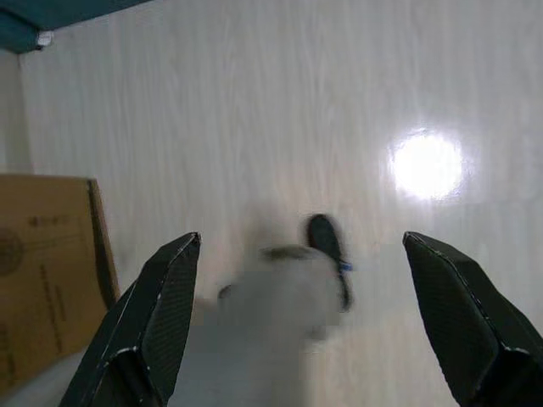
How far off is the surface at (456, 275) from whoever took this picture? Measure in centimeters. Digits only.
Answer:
8.0
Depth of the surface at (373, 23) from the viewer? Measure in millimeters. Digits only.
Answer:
638
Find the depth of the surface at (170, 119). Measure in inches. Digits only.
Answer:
28.9
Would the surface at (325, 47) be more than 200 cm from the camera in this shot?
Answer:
No
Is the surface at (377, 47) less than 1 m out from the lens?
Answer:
Yes
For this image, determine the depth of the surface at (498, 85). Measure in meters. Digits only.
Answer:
0.598
